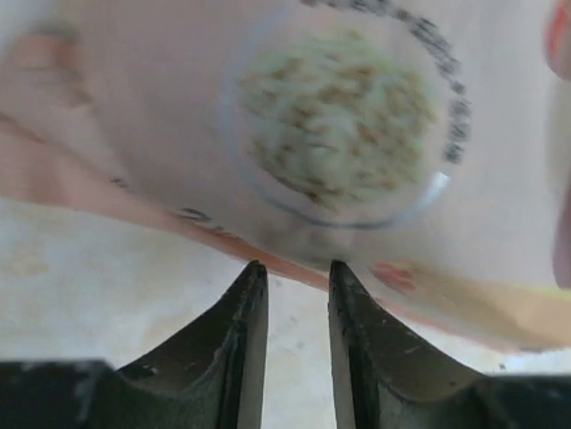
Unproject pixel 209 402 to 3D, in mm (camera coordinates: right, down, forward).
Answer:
(-8, 20, 56)

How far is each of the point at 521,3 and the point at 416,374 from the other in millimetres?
106

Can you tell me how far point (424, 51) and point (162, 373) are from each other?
102mm

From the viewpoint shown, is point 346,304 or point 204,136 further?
point 204,136

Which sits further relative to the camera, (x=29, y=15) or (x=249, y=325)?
(x=29, y=15)

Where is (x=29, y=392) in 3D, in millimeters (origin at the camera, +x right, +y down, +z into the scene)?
(-17, 12, 34)

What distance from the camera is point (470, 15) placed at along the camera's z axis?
5.11 inches

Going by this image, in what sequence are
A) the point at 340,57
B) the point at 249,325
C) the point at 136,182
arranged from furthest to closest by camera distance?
1. the point at 136,182
2. the point at 340,57
3. the point at 249,325

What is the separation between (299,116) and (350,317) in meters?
0.06

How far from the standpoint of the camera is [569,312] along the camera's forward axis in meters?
0.15

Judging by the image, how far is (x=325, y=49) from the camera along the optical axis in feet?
0.44

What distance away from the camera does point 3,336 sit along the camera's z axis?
163mm

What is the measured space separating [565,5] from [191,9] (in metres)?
0.10

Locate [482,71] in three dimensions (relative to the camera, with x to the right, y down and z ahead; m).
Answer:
(0.052, -0.038, 0.134)

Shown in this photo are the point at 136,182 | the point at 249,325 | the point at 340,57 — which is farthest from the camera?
the point at 136,182

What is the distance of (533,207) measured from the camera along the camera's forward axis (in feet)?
0.47

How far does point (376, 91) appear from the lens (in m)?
0.14

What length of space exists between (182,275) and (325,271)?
0.175ft

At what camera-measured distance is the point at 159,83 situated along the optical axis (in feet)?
0.47

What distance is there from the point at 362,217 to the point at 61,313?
103 millimetres

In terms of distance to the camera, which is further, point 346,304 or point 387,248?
point 387,248

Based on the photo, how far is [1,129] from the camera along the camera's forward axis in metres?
0.15

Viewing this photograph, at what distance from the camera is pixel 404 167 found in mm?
140
